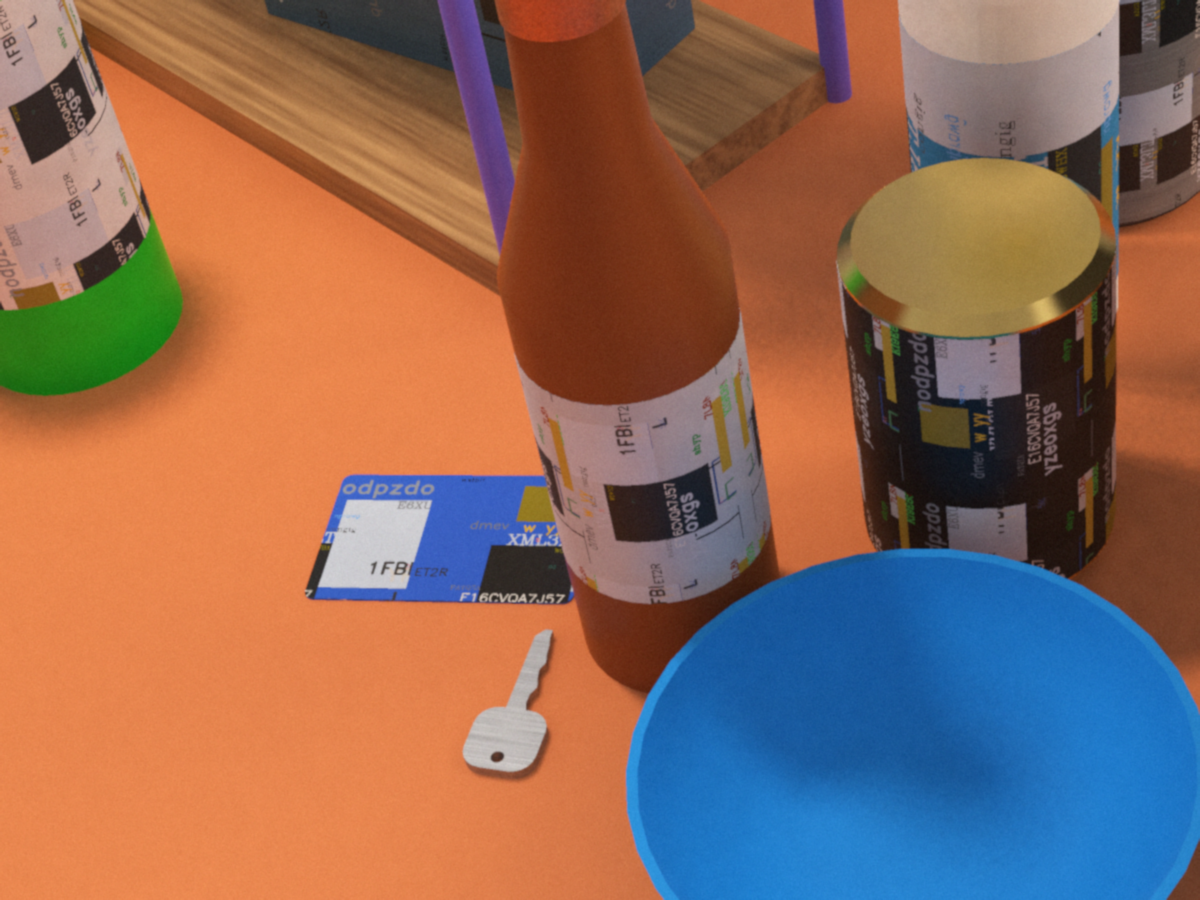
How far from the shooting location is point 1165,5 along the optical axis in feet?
2.27

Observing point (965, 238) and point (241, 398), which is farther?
point (241, 398)

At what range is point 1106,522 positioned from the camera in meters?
0.64

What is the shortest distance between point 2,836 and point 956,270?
0.32 metres

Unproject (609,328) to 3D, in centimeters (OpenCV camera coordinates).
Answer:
(0.2, -3.0, 54.3)

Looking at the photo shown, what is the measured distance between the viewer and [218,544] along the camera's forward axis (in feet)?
2.34

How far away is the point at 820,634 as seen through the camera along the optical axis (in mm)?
614

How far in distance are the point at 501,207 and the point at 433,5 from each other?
0.14 metres

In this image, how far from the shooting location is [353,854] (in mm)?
616

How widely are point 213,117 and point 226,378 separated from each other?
0.16 metres

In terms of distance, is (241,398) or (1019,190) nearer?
(1019,190)

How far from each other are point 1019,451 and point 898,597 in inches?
2.08

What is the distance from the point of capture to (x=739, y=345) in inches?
22.63

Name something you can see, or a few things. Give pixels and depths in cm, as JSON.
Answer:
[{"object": "can", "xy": [984, 362], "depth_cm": 57.6}, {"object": "card", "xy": [442, 542], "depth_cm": 69.7}]

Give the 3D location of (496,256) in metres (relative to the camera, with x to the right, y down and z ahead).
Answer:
(-0.036, -0.067, 0.773)

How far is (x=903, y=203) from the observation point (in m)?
0.61

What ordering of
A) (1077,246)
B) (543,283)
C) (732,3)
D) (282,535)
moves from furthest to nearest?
(732,3) > (282,535) > (1077,246) > (543,283)

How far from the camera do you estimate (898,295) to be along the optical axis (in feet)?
1.90
